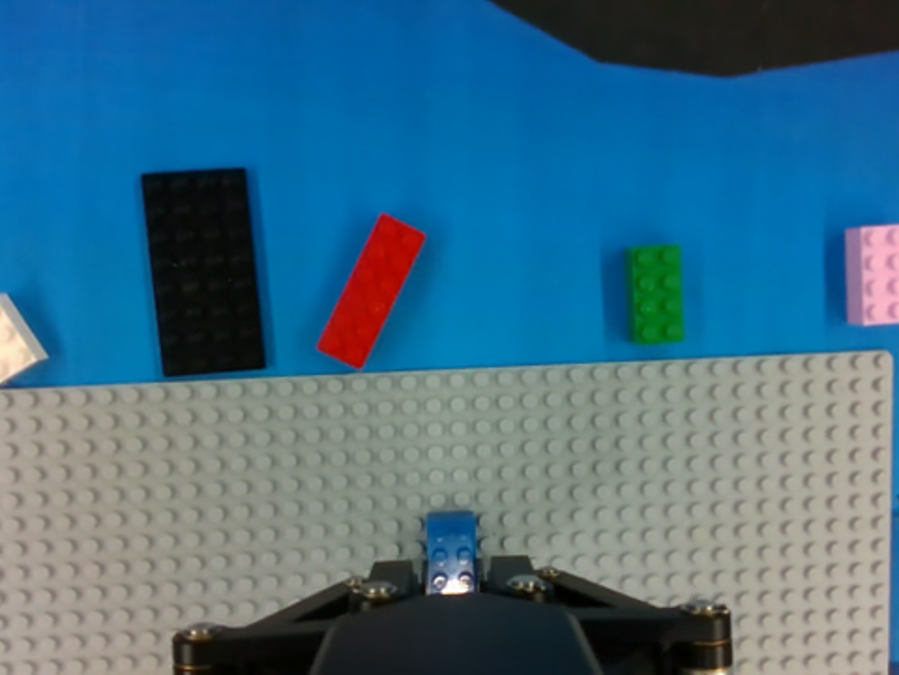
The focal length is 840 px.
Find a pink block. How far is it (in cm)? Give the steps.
Pixel: (875, 244)
Edges: (878, 225), (878, 323)
Size in pixels = 323 − 225 = 98 px
True size ≈ 3.2 cm
Depth = focal length × true size ÷ size in pixels = 840 × 3.2 ÷ 98 = 27.4 cm
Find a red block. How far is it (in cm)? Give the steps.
Pixel: (397, 240)
Edges: (339, 358), (403, 225)
Size in pixels = √((403 − 339)² + (358 − 225)²) = 148 px
True size ≈ 4.7 cm
Depth = focal length × true size ÷ size in pixels = 840 × 4.7 ÷ 148 = 26.7 cm
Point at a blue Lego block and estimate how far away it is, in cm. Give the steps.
Pixel: (446, 524)
Edges: (427, 552), (476, 552)
Size in pixels = 476 − 427 = 49 px
True size ≈ 1.6 cm
Depth = focal length × true size ÷ size in pixels = 840 × 1.6 ÷ 49 = 27.4 cm
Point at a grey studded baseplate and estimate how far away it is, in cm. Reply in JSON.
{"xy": [85, 518], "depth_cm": 27.4}
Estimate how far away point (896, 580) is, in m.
0.30
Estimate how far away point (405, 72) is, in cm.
27.0
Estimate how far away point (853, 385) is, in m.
0.29
